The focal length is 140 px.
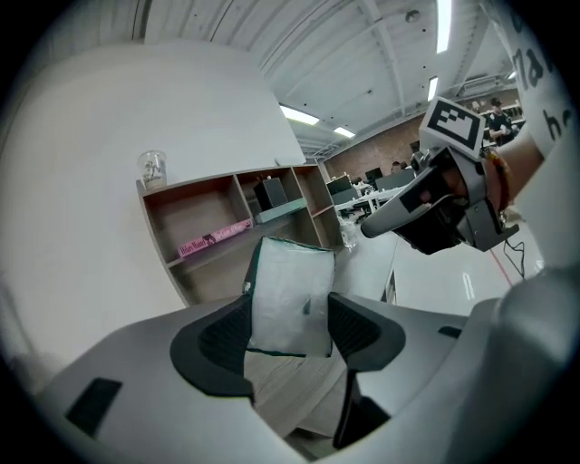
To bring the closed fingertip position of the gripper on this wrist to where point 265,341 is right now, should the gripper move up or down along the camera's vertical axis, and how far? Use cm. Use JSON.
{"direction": "down", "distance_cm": 2.4}

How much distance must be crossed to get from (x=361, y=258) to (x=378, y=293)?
27.3 cm

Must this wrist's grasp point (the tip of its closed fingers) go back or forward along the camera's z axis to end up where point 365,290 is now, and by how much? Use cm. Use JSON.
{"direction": "forward", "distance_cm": 30.3}

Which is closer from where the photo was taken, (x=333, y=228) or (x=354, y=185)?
(x=333, y=228)

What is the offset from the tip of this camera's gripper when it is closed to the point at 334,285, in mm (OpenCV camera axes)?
(177, 175, 401)

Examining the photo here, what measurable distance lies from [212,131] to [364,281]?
0.944m

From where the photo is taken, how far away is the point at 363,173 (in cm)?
487.9

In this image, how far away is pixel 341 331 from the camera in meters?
0.069

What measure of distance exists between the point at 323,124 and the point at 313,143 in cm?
100.9

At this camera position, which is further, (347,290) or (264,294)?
(347,290)

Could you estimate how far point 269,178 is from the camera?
1.867 ft

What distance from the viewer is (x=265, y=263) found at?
0.095m

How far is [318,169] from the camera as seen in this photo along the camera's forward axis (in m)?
0.807

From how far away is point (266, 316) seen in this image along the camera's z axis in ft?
0.269

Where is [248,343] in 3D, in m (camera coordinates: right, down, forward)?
(-0.029, 0.082, 0.079)

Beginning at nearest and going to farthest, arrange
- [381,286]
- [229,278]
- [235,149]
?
[381,286] → [229,278] → [235,149]

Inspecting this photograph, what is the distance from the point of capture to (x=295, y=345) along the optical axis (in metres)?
0.080

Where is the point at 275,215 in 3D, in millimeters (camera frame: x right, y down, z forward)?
(-48, -53, 500)

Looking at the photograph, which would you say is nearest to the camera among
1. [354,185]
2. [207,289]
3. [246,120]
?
[207,289]

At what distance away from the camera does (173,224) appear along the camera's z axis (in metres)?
0.410

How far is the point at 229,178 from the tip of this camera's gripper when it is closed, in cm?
48.3

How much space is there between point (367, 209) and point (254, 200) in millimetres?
3946

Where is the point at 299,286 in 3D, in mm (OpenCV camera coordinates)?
(7, 40, 90)

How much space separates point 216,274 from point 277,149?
78.0 centimetres

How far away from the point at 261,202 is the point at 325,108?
331.5 centimetres

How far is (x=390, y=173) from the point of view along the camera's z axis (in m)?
4.187

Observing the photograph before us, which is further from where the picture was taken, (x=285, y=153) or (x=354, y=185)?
(x=354, y=185)
